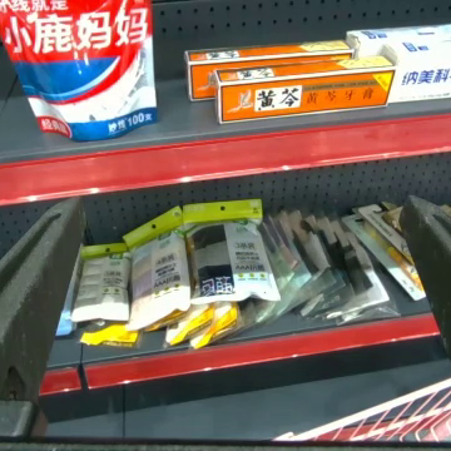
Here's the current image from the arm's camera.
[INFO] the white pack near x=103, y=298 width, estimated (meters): 0.086
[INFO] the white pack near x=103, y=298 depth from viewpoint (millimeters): 714
